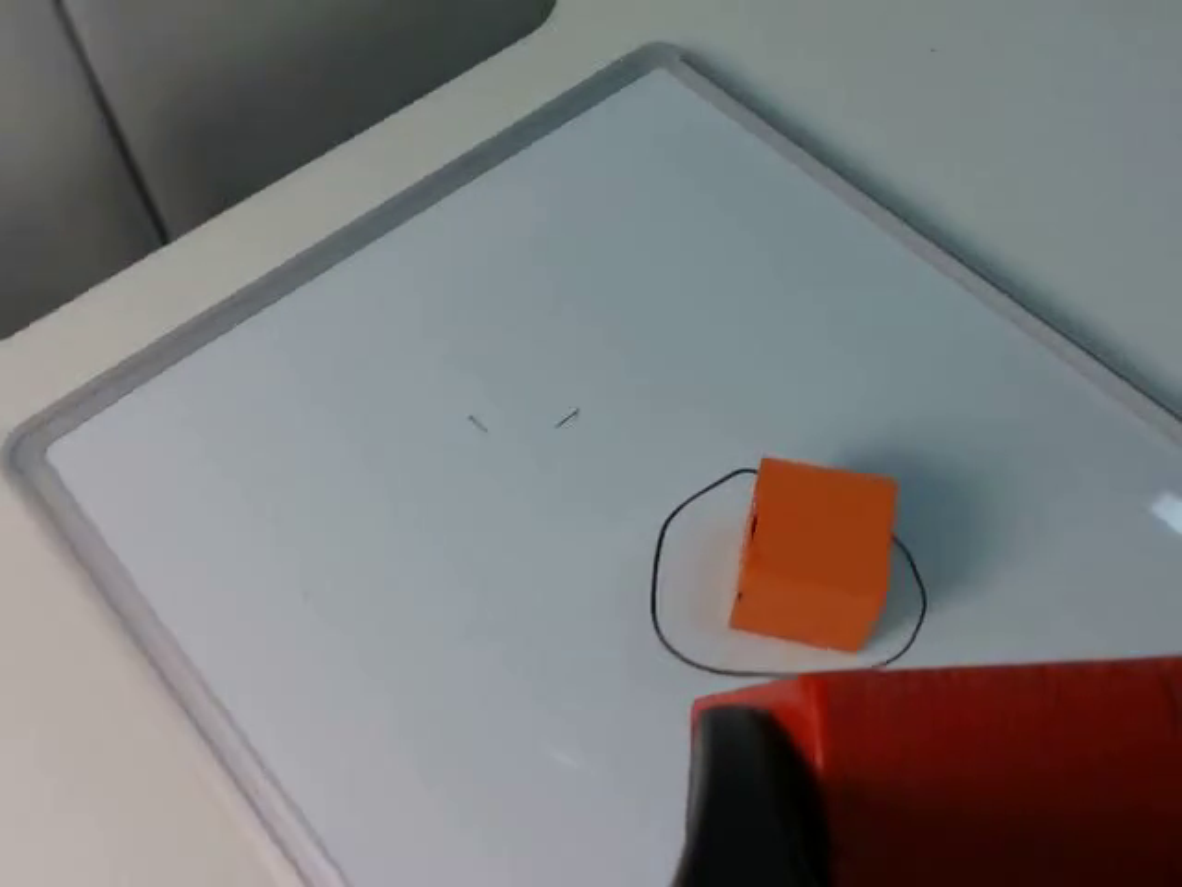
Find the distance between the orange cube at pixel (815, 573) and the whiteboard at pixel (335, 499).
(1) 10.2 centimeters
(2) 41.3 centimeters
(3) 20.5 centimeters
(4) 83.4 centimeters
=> 3
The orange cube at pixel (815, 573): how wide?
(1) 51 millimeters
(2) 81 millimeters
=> 1
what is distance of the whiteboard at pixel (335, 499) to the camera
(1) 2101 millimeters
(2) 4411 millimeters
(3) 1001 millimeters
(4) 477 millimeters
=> 4
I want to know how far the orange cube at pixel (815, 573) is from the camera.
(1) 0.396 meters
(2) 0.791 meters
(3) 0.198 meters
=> 1
